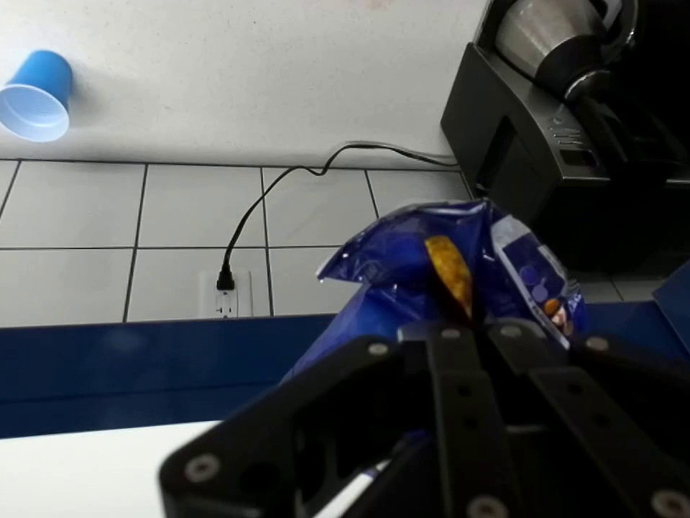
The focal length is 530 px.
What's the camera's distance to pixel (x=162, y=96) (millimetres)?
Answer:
around 838 mm
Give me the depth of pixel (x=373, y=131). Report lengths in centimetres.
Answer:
around 93.6 cm
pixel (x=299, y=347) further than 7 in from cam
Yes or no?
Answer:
yes
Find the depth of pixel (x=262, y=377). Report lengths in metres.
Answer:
around 0.333 m
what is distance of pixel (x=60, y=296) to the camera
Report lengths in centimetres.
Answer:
around 74.0 cm
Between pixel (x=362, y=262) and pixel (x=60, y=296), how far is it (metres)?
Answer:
around 0.703 m
